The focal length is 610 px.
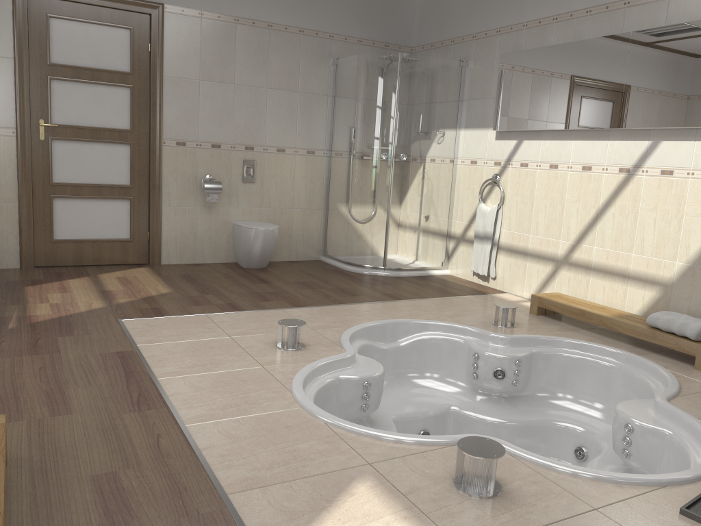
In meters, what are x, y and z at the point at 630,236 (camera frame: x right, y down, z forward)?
(1.83, -0.17, 3.97)

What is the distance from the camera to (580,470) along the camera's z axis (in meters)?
2.03

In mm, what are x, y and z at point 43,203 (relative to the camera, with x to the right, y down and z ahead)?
(-2397, -468, 4740)

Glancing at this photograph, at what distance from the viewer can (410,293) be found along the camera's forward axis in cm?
471

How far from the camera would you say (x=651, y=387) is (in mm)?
3122

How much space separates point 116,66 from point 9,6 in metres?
0.81

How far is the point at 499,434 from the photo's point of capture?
3.43 metres

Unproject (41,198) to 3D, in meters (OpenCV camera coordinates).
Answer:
(-2.41, -0.50, 4.73)

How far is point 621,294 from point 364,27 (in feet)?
11.3

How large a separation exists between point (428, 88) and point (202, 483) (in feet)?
13.6

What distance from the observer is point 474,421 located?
348cm

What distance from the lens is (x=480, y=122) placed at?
5.21m

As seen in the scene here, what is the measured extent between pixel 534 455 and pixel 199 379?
1.43 meters

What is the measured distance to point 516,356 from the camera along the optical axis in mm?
3479

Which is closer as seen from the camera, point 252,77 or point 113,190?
point 113,190

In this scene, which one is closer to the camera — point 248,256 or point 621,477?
point 621,477

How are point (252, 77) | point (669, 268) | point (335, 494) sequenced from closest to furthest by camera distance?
point (335, 494) → point (669, 268) → point (252, 77)

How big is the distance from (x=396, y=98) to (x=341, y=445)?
12.0 ft

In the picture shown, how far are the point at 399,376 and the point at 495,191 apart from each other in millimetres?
2038

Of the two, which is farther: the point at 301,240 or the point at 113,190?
the point at 301,240

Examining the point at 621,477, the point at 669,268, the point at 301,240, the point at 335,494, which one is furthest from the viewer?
the point at 301,240

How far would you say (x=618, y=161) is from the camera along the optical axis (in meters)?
4.03

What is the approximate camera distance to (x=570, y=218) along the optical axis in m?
4.39
